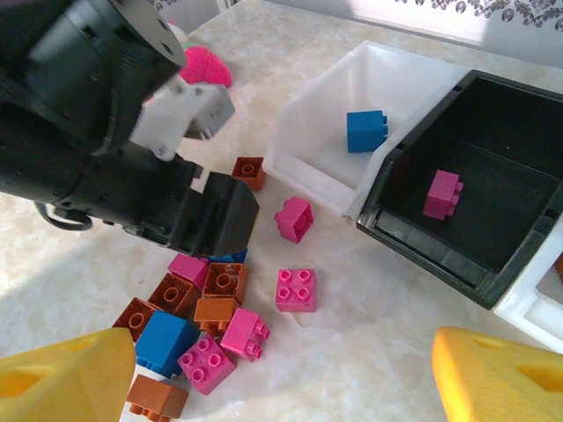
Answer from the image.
Is the blue brick at column 169, row 334 neither left of the centre nor in the exact middle of the photo? no
If you rotated this photo by 180 degrees, would the magenta brick at column 247, row 331 be the lower of the two, compared with the orange-brown brick at column 157, row 400? yes
Would the NumPy slice img[:, img.shape[1] // 2:] include the black container at column 493, row 132? yes
In pixel coordinates, is x of the magenta brick at column 247, row 331 minus x of the orange-brown brick at column 157, row 400 negative or positive? positive
If the photo were read like a map with north at the top, which of the orange-brown brick at column 157, row 400 or the magenta brick at column 247, row 331 would be further north? the magenta brick
Would nudging the camera leftward bring the black container at column 493, row 132 closer to the middle of the view? no
